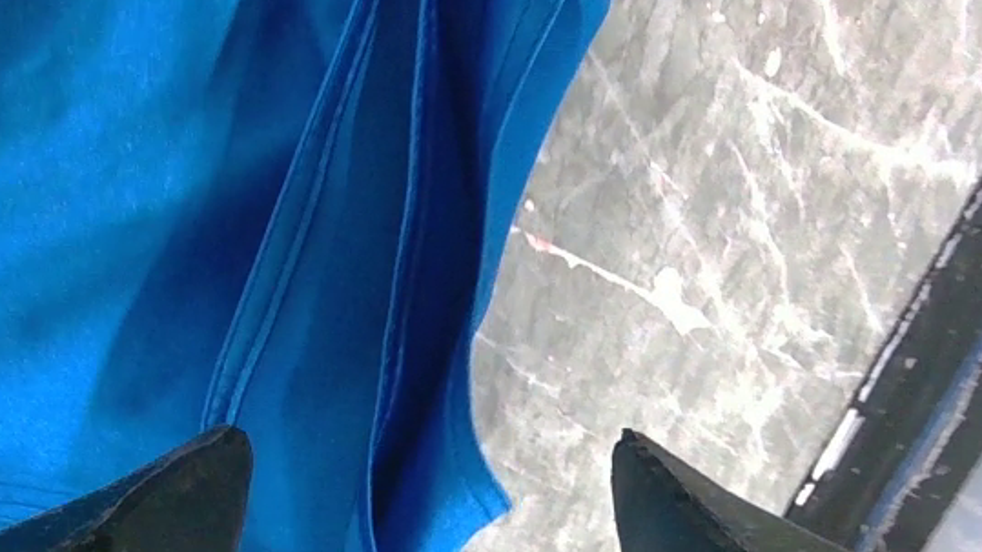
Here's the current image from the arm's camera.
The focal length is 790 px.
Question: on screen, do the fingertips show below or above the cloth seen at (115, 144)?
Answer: below

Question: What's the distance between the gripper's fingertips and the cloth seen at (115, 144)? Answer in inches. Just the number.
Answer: 3.8

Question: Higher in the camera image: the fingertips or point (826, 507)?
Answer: the fingertips

